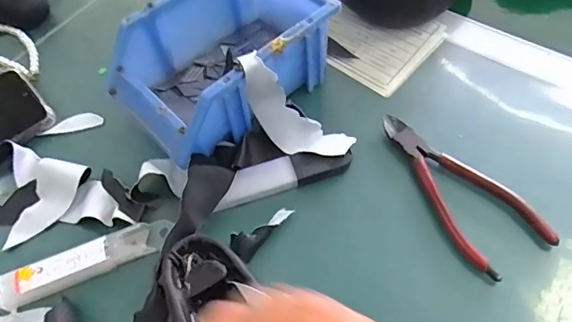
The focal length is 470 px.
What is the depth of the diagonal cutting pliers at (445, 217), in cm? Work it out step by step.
Edge pixels: (384, 117), (557, 245)
Real size parallel to the image plane ~ 17.0 cm
Size in pixels = sqrt((557 - 384)**2 + (245 - 117)**2) = 215 px
Distance from the camera = focal length * real size / size in pixels = 470 * 17.0 / 215 = 37.2 cm
